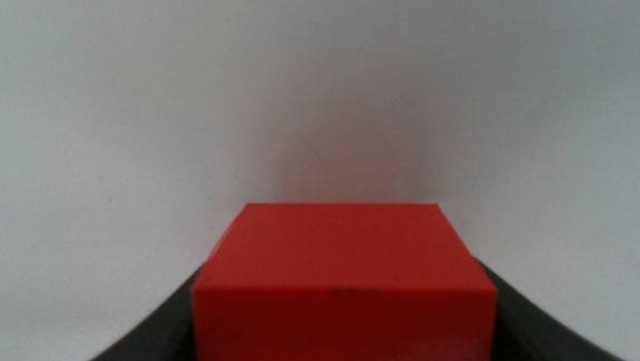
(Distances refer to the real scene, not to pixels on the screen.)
(1) Judging from the image, how far is pixel (152, 320) from pixel (375, 50)? Reply in plain English.
Solution: Around 80 millimeters, point to point.
(2) Judging from the image, how far is pixel (87, 236) from pixel (467, 254)? Reply in plain English.
Solution: Around 102 millimeters, point to point.
(3) Judging from the image, how far is pixel (144, 344) from pixel (295, 124)? Reply in plain English.
Solution: Around 67 millimeters, point to point.
(4) From this vantage point, how far off is pixel (87, 236)? Reply in plain English.
Solution: The depth is 141 millimeters.
(5) From the camera, how far is pixel (375, 50)? Reply in plain English.
Solution: That's 126 millimeters.
(6) For this image, is the camera closer to pixel (144, 344) or not, when compared with pixel (295, 124)? True or false?
Solution: true
(7) please estimate depth for pixel (95, 273)
Reply in plain English.
Solution: It's roughly 145 millimeters from the lens.
